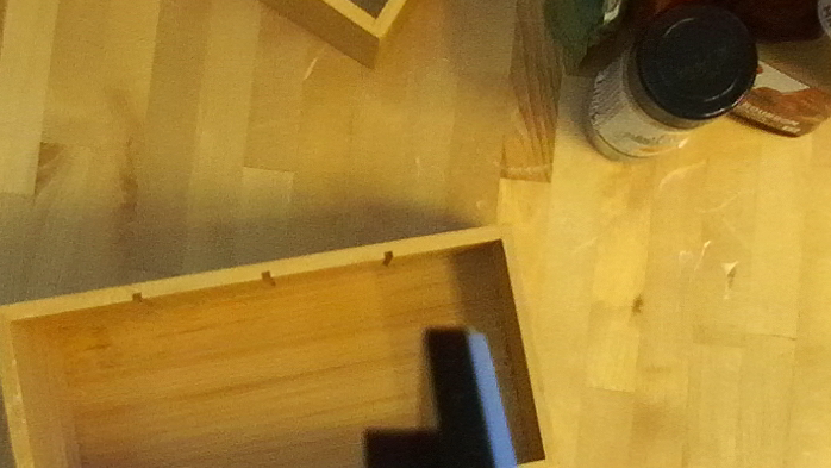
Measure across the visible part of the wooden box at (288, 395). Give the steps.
Actual span: about 26.1 cm
Edges: (12, 446), (524, 353)
Span in pixels = sqrt((524 - 12)^2 + (446 - 353)^2) = 520 px
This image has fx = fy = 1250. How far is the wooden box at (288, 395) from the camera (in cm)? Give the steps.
Depth = focal length * actual span / span in pixels = 1250 * 26.1 / 520 = 62.7 cm
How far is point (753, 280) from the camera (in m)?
0.681
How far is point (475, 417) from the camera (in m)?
0.125
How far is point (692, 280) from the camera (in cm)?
68.1
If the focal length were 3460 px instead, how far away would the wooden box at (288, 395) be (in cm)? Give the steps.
Depth = focal length * actual span / span in pixels = 3460 * 26.1 / 520 = 173.7 cm
